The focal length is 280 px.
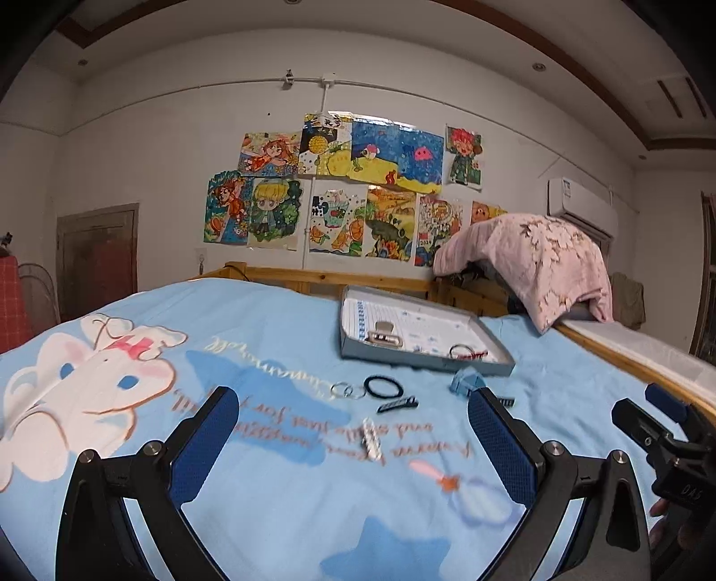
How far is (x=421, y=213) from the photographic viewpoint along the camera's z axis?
1.35 meters

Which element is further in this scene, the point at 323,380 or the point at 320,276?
the point at 320,276

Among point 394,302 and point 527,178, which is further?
point 527,178

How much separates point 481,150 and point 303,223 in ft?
3.66

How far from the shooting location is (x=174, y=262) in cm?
125.1

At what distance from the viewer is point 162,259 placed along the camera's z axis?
4.054 feet

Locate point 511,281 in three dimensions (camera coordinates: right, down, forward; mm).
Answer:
(493, -96, 764)

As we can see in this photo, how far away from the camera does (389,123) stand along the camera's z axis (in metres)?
1.20

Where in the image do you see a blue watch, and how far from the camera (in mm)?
[466, 382], 416 mm

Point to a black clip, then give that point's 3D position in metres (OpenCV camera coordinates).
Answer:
[397,405], at (0.057, 0.123, 0.347)

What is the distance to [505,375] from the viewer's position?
472 millimetres

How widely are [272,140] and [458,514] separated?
1.52 metres

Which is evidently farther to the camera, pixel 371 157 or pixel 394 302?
pixel 371 157

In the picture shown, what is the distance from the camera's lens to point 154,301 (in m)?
0.42

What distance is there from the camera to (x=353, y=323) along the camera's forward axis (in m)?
0.55

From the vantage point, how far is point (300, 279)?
1315 mm

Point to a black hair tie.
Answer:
(383, 387)

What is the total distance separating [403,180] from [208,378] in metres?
1.33

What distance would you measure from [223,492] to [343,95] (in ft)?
5.30

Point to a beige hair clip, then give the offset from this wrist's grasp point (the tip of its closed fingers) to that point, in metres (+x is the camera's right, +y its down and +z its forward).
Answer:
(384, 338), offset (0.052, 0.011, 0.345)

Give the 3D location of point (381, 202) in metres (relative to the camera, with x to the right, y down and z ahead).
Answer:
(0.136, -0.553, 1.309)

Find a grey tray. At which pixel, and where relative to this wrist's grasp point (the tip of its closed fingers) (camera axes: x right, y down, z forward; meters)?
[354, 353], offset (0.000, 0.034, 0.320)
